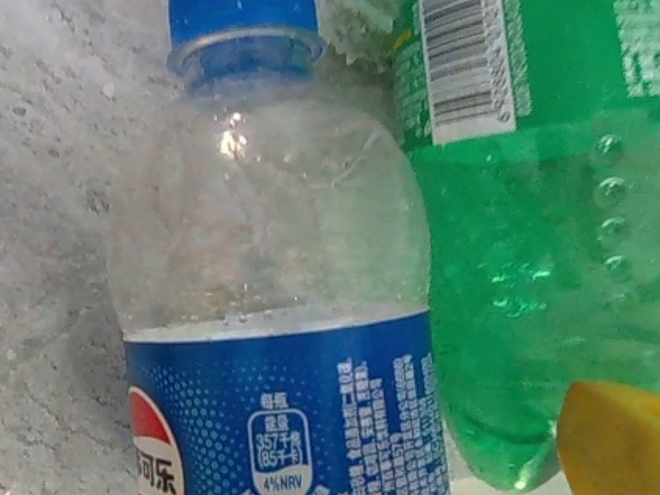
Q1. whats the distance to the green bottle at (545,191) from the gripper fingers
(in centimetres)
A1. 6.4 centimetres

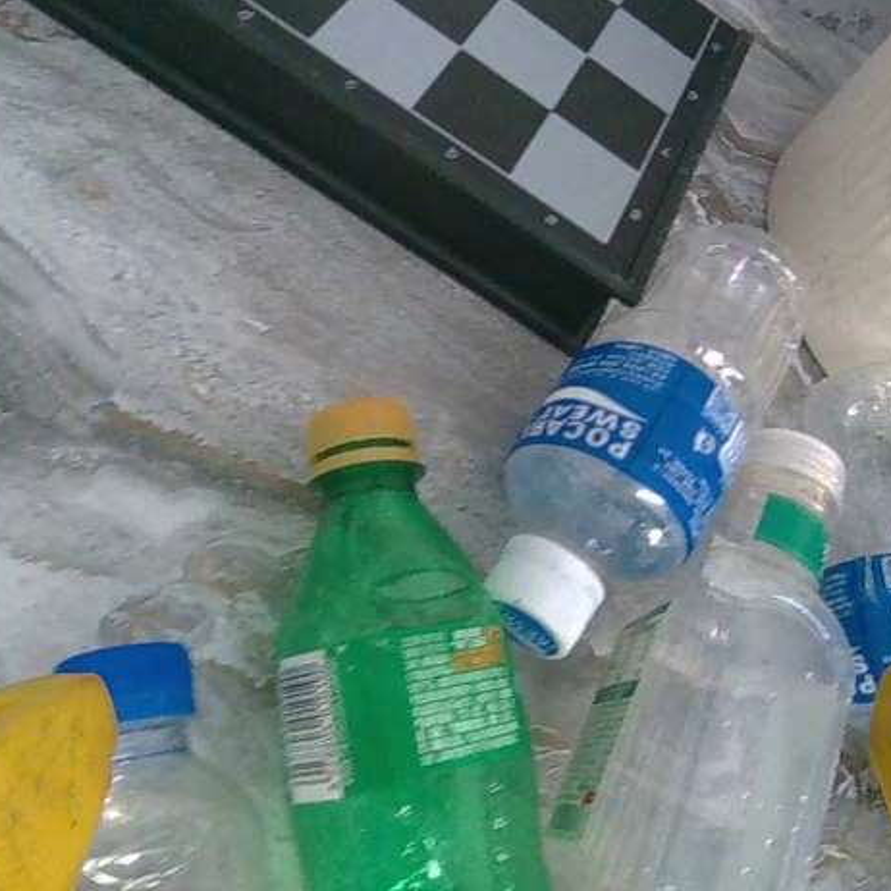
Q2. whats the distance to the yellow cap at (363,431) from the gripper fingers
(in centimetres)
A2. 11.7 centimetres

